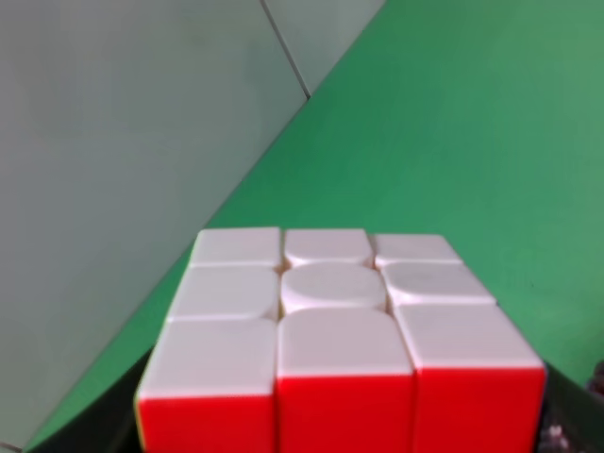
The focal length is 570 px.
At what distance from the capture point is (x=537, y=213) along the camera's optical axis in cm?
38.7

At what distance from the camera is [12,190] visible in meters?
0.390

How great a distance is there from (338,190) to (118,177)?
17.5cm

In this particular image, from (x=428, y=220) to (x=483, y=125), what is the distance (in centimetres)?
9.3

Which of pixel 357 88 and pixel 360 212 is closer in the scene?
pixel 360 212

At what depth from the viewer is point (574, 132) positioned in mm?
410

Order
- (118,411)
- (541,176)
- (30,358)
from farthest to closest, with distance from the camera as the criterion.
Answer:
(30,358) → (541,176) → (118,411)

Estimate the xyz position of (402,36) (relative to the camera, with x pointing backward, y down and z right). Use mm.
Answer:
(-558, -188, 93)

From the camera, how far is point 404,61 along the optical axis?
21.08 inches

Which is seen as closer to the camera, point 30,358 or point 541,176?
point 541,176

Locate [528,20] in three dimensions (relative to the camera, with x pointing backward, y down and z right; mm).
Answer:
(-498, -181, 190)

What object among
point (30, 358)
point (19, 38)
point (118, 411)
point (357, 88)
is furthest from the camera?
point (357, 88)

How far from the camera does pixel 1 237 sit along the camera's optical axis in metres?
0.397

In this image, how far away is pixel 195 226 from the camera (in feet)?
1.690

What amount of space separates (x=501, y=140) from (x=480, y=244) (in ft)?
0.304

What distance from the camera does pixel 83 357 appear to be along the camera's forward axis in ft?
1.549

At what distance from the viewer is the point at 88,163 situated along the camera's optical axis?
0.420 metres

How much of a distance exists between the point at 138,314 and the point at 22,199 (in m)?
0.142

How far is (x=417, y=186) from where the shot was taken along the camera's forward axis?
445 millimetres

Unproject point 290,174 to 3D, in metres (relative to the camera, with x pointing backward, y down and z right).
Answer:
(-0.514, -0.051, -0.015)

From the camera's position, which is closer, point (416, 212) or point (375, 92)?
point (416, 212)

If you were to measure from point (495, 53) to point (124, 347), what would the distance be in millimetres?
398

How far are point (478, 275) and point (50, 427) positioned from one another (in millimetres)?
349
